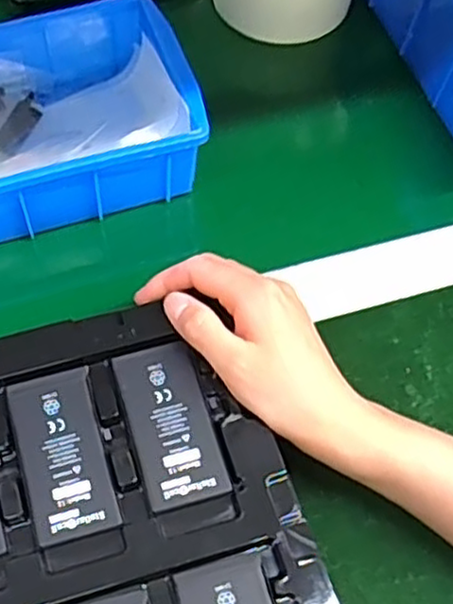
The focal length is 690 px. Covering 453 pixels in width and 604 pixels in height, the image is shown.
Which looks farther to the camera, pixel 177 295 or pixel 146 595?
pixel 177 295

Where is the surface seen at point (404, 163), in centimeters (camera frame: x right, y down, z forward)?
(15.0, -11.7, 61.3)

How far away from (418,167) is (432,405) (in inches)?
10.10

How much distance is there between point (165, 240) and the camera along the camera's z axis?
516 millimetres

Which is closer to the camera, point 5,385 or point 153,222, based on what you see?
point 5,385

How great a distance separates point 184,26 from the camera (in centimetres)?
65.3

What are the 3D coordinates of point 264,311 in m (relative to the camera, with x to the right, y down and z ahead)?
(0.019, 0.005, 0.360)

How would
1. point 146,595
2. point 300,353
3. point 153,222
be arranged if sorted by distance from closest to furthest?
1. point 146,595
2. point 300,353
3. point 153,222

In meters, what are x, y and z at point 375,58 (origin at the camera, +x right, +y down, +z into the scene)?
(0.121, -0.199, 0.596)

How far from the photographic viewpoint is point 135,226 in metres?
0.490

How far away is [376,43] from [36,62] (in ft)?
0.900

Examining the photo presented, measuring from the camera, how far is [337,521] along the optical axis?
1.257 ft

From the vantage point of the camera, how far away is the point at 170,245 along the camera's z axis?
52.2cm

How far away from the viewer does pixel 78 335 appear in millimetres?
380

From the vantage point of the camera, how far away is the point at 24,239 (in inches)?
17.99

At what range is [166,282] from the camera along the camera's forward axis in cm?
39.5

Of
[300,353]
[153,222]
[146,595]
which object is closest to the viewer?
[146,595]

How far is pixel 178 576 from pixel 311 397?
0.367 feet

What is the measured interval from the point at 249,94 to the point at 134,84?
0.189 metres

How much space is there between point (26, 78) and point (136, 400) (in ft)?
0.869

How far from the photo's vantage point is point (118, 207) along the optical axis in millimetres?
466

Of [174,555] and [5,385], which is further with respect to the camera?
[5,385]

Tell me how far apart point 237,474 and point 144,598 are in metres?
0.076
